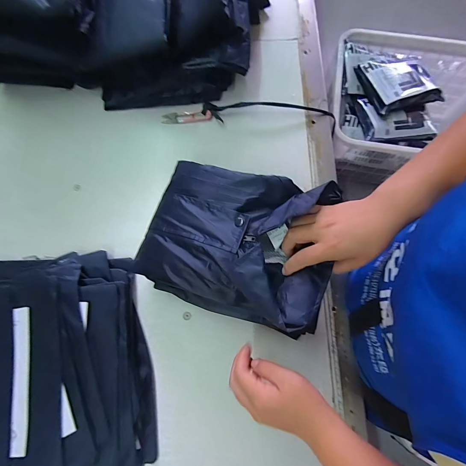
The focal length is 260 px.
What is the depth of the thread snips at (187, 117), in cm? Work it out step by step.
Edges: (162, 119), (212, 116)
True span ≈ 10.5 cm
Span in the image = sqrt((212 - 162)^2 + (119 - 116)^2) = 50 px
Distance from the camera = focal length * true span / span in the image = 260 * 10.5 / 50 = 54.6 cm
